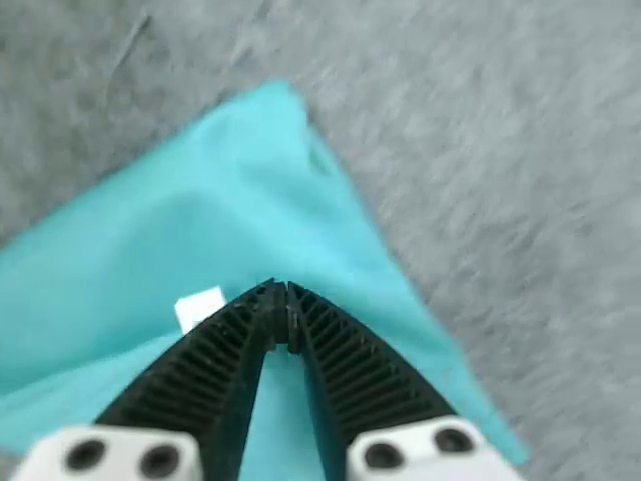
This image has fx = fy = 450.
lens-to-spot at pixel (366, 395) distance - 4 inches
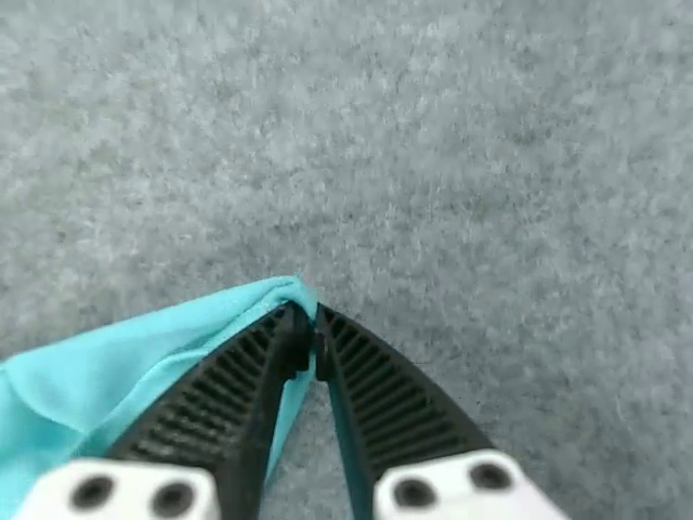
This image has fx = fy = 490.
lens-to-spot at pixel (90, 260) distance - 7 inches
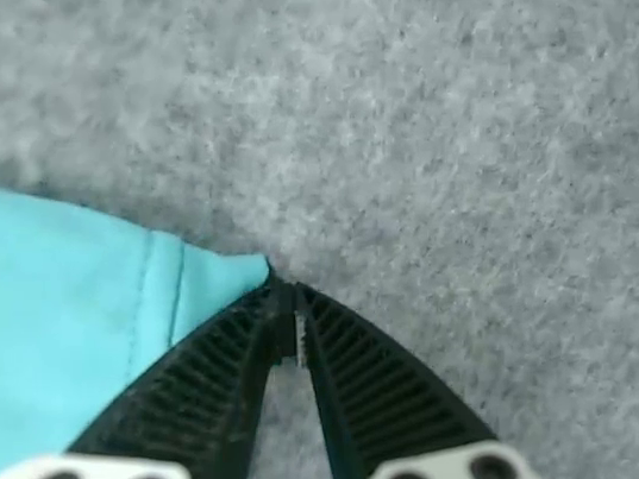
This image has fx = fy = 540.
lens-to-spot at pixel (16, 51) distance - 4 inches
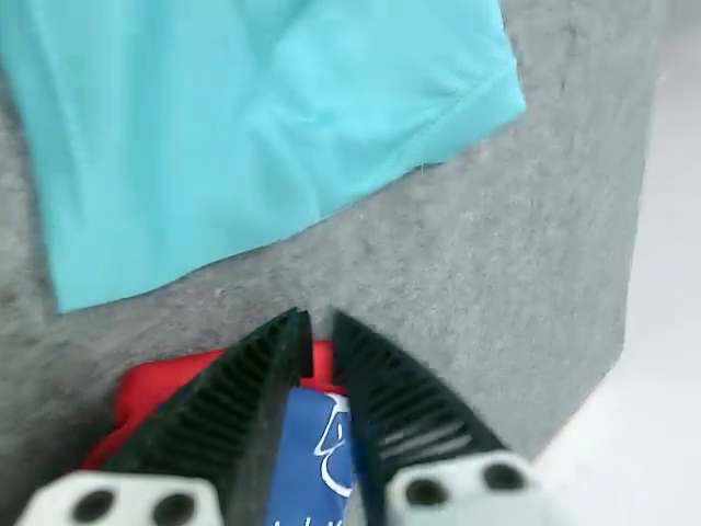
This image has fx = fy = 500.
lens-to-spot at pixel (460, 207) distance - 12 inches
